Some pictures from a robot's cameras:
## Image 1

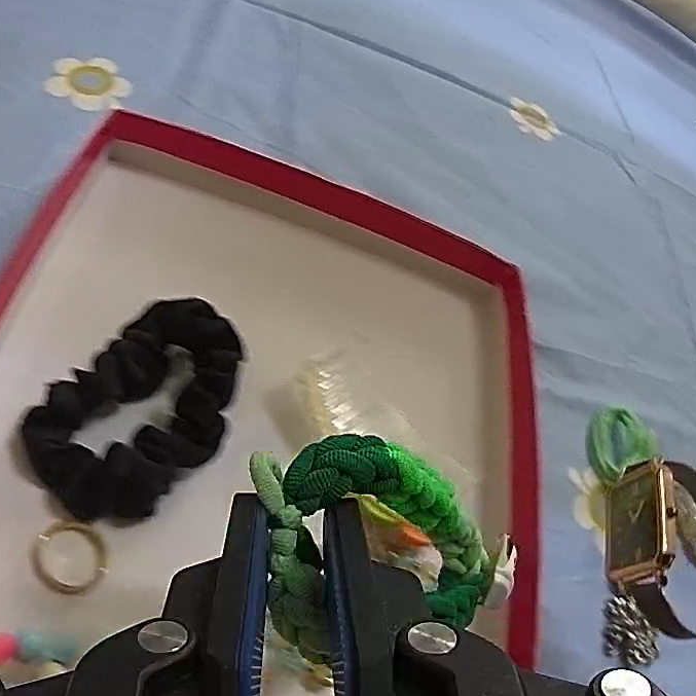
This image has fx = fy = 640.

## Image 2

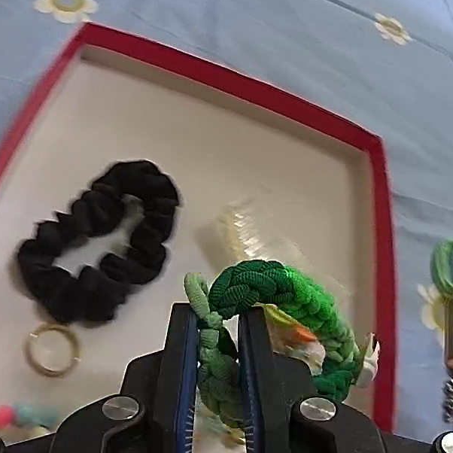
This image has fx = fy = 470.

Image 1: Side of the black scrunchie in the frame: left.
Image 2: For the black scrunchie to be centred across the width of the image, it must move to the right.
